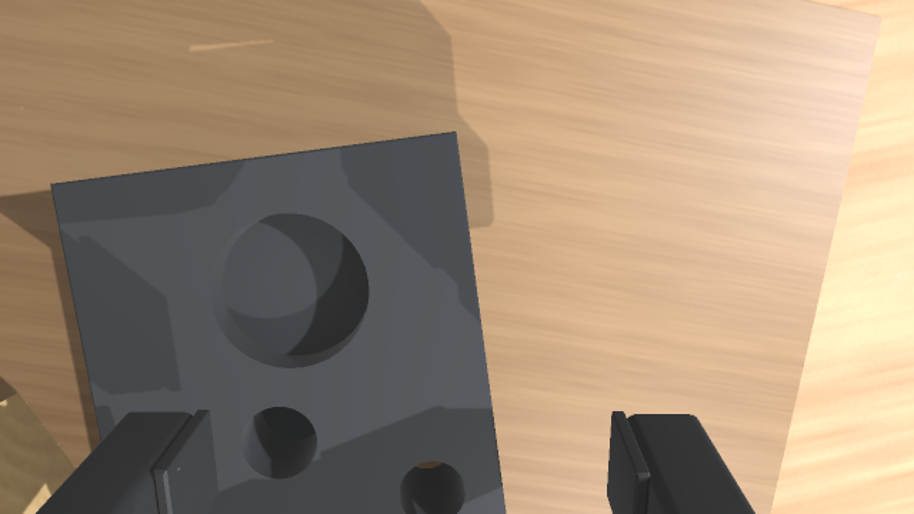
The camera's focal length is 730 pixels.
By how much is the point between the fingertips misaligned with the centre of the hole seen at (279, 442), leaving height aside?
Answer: 2.9 cm
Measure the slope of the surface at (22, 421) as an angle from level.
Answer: 90°
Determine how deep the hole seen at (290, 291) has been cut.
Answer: 1.2 cm
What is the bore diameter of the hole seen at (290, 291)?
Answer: 3.4 cm
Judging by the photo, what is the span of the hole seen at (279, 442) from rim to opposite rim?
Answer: 1.6 cm
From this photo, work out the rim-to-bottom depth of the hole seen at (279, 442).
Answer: 2.4 cm
